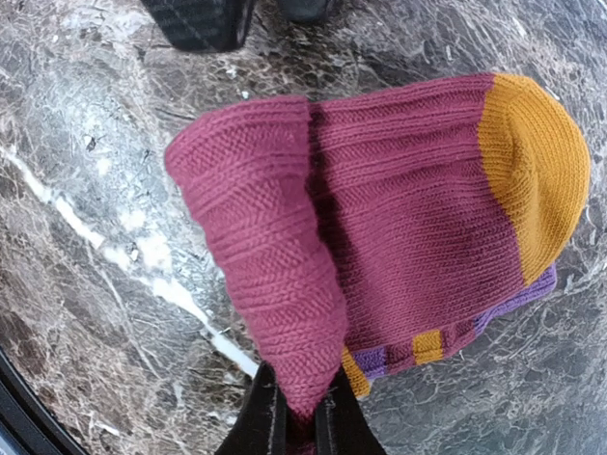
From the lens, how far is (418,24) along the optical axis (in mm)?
94

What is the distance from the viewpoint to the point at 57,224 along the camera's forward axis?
94 mm

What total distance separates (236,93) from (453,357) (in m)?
0.12

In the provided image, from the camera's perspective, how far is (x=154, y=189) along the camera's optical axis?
9.5 centimetres

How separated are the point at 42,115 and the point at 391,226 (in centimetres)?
12.4

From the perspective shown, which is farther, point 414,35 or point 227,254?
point 414,35

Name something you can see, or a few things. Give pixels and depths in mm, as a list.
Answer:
- sock (411, 210): 86 mm

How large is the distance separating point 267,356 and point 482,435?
122 mm

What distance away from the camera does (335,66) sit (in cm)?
9.4

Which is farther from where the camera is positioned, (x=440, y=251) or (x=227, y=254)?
(x=440, y=251)

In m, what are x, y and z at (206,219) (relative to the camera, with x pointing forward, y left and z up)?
(0.064, 0.019, 0.002)

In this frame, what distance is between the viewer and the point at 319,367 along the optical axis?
0.202ft

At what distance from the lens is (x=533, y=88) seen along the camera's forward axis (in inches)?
3.01

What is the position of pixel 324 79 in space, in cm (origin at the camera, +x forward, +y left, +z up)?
(9.4, -0.7, 4.5)

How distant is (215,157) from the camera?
2.38 inches

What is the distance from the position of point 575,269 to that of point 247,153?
139mm

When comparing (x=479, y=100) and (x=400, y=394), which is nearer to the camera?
(x=479, y=100)

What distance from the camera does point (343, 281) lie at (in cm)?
8.6
